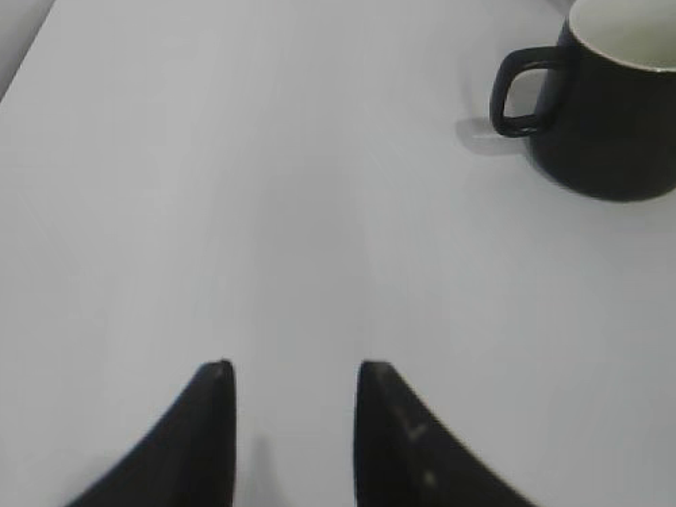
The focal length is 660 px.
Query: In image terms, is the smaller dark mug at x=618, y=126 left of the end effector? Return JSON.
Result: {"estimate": false}
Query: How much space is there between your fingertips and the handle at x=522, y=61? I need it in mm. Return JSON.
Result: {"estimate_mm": 300}
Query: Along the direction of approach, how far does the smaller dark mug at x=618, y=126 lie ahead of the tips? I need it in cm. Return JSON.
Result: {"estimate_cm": 24.4}
